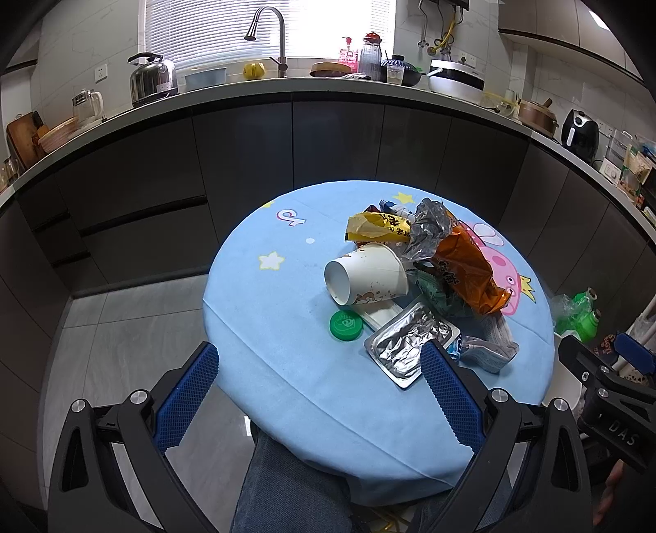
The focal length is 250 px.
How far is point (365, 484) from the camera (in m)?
0.171
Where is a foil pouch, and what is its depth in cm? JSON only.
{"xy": [395, 347], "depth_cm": 25.0}
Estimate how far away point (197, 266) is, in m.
1.048
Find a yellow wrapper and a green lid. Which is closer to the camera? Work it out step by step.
Yellow wrapper: pixel (365, 226), depth ≈ 31.1 cm
Green lid: pixel (345, 322), depth ≈ 27.6 cm
Comparison: 27.6 < 31.1
Closer to the camera: green lid
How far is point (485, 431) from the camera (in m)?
0.054
